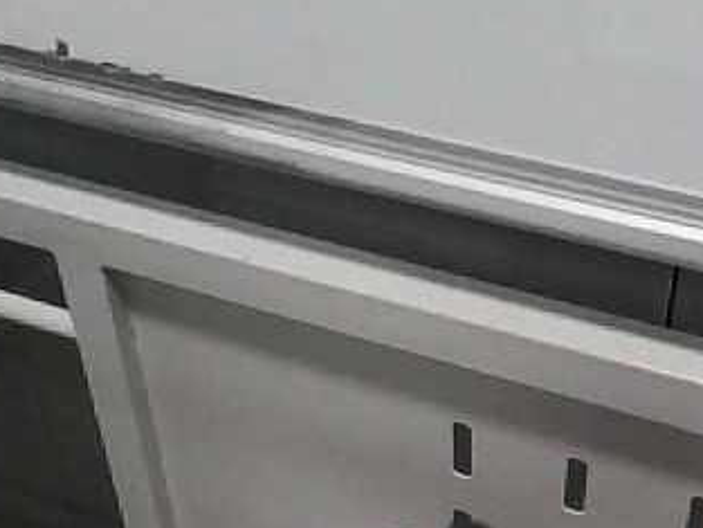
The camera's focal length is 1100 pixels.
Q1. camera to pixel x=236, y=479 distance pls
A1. 0.435 meters

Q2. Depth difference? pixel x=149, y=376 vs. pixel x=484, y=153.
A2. 0.128 meters

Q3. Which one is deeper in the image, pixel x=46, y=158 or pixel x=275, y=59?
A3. pixel x=46, y=158

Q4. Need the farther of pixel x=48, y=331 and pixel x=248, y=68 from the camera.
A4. pixel x=48, y=331

